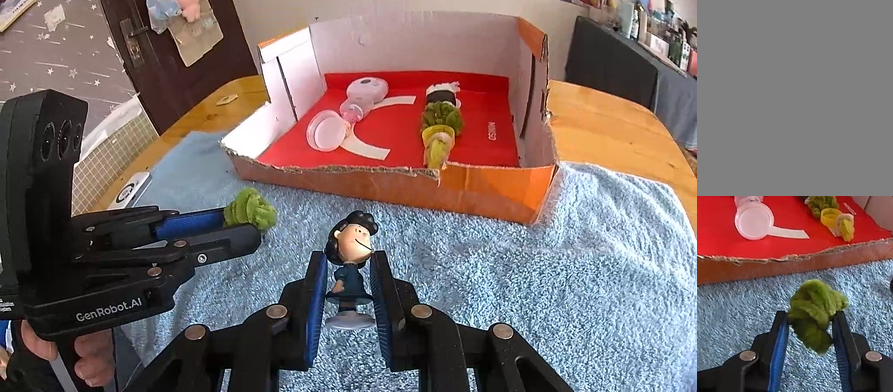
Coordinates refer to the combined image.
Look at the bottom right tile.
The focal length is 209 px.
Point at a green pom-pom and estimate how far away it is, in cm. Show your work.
Position in the image: (815, 310)
Edges: (801, 341), (830, 285)
Apparent span = sqrt((830 - 801)^2 + (341 - 285)^2) = 63 px
True span: about 3.6 cm
Distance from the camera = focal length * true span / apparent span = 209 * 3.6 / 63 = 11.9 cm
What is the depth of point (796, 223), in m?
0.259
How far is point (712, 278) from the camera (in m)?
0.161
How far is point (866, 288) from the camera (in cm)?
21.0
